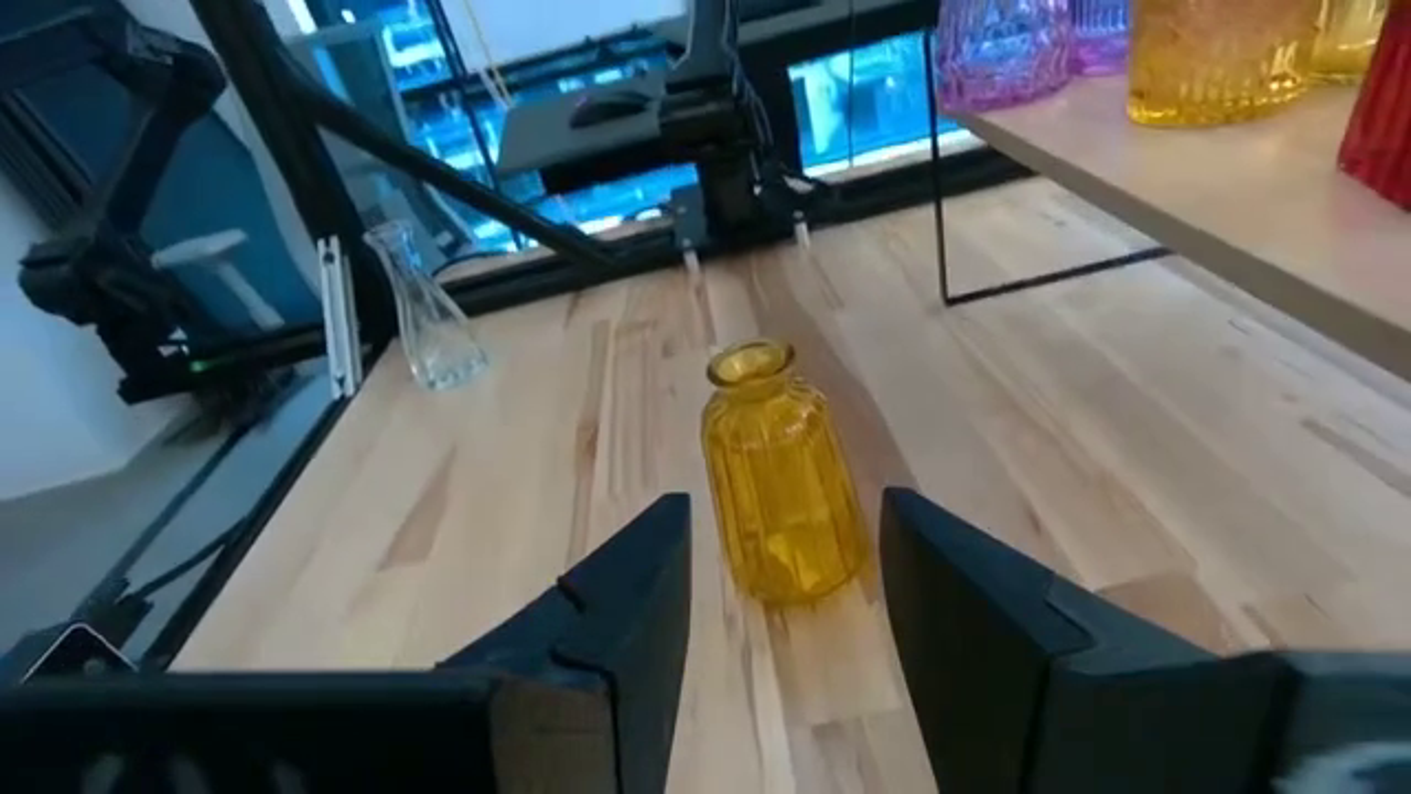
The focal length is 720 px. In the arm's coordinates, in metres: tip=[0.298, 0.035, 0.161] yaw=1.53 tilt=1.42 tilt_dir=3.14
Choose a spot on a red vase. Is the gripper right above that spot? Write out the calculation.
Red vase: at (1374, 155)
Going straight down, the gripper lands: below the image
Gap right in the image ≈ 0.183 m
Gap up in the image ≈ 0.130 m
Image right, in the arm's axes = (cos(yaw), sin(yaw)) = (cos(1.53), sin(1.53)) = (0.041, 0.999)
Image up, in the arm's axes = (-sin(yaw), cos(yaw)) = (-0.999, 0.041)
Move = gap right × image right + gap up × image up = 0.183 × (0.041, 0.999) + 0.130 × (-0.999, 0.041) = (-0.122, 0.188) m
New position = tip + move = (0.298, 0.035) + (-0.122, 0.188) = (0.176, 0.223) m
Length of the move = √((-0.122)² + 0.188²) = 0.224 m
Lined up (within 0.02 m)? 0.224 ≥ 0.02, so no
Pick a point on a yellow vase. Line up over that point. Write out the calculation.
Yellow vase: at (781, 481)
Going straight down, the gripper lands: below the image
Gap right in the image ≈ -0.009 m
Gap up in the image ≈ 0.147 m
Image right, in the arm's axes = (cos(yaw), sin(yaw)) = (cos(1.53), sin(1.53)) = (0.041, 0.999)
Image up, in the arm's axes = (-sin(yaw), cos(yaw)) = (-0.999, 0.041)
Move = gap right × image right + gap up × image up = -0.009 × (0.041, 0.999) + 0.147 × (-0.999, 0.041) = (-0.147, -0.003) m
New position = tip + move = (0.298, 0.035) + (-0.147, -0.003) = (0.151, 0.032) m
Length of the move = √((-0.147)² + (-0.003)²) = 0.147 m
Lined up already (within 0.02 m)? 0.147 ≥ 0.02, so no
